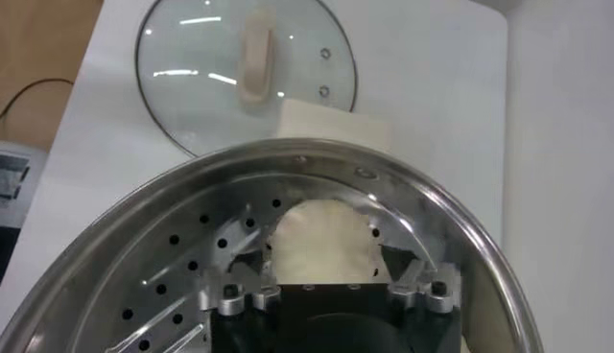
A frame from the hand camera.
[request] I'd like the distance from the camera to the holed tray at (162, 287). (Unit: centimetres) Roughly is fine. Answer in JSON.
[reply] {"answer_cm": 22}
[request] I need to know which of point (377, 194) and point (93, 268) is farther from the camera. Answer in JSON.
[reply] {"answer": "point (377, 194)"}
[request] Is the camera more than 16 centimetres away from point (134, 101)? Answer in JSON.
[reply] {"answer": true}
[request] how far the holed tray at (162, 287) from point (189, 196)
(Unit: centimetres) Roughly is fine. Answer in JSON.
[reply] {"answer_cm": 7}
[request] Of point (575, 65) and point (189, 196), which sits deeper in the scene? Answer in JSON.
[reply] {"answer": "point (575, 65)"}
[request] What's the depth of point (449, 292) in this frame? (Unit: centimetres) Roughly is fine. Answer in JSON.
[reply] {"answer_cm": 15}
